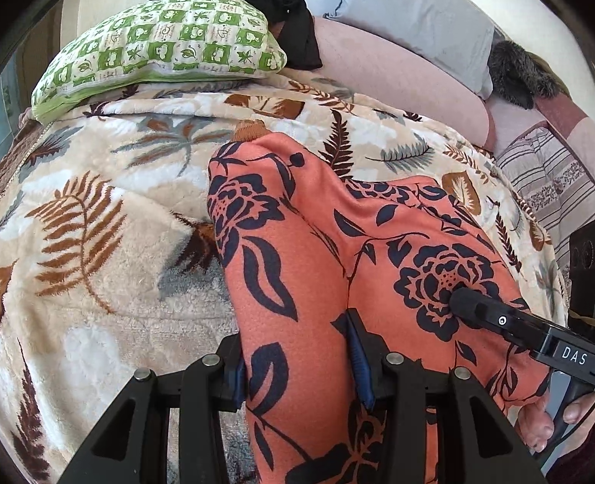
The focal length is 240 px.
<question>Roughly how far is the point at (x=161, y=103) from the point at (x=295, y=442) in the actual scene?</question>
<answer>Around 39.1 cm.</answer>
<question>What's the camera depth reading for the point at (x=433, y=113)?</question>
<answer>Around 50.0 cm.</answer>
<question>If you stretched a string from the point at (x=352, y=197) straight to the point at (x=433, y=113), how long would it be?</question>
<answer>Around 57.0 cm.</answer>
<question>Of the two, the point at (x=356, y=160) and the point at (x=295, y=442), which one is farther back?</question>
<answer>The point at (x=356, y=160).</answer>
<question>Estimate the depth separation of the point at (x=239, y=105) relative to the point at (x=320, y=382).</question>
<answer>Around 23.4 cm.</answer>
